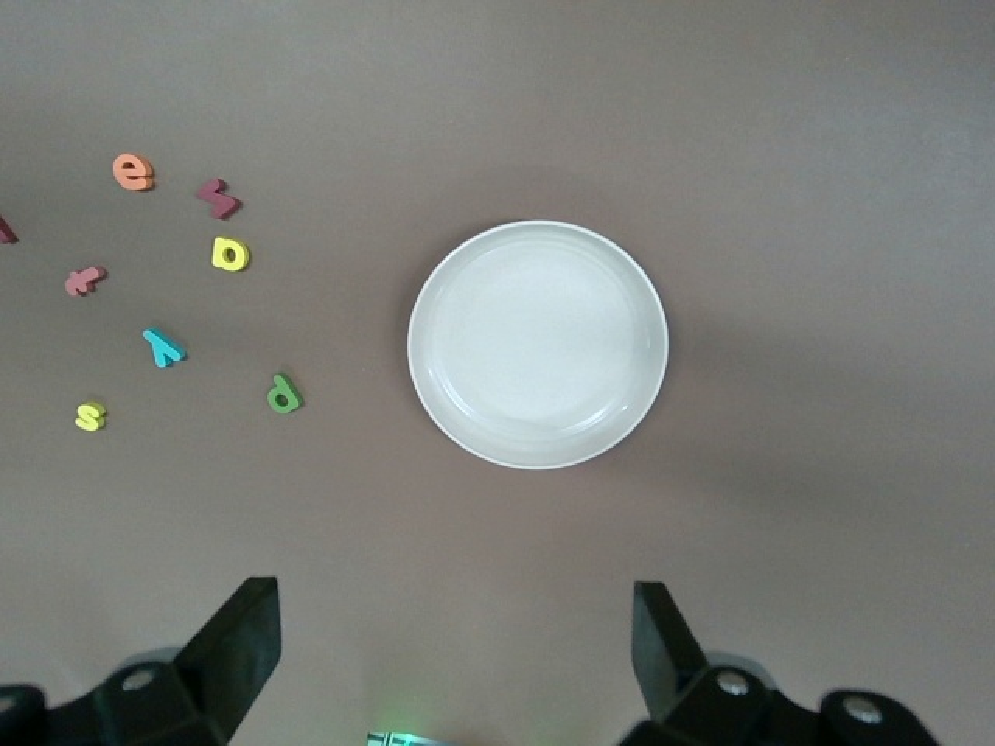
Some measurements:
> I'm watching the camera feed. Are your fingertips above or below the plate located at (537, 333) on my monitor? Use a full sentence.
The fingertips appear below the plate located at (537, 333) in the picture.
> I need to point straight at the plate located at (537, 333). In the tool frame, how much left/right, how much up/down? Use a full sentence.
It's 1.7 inches right and 2.2 inches up in the gripper's frame.
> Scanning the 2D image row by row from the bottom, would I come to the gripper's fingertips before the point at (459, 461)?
Yes.
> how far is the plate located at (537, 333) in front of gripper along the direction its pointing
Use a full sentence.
Counting only the direction the gripper points, the plate located at (537, 333) is ahead of the jaw tips by 12.6 inches.
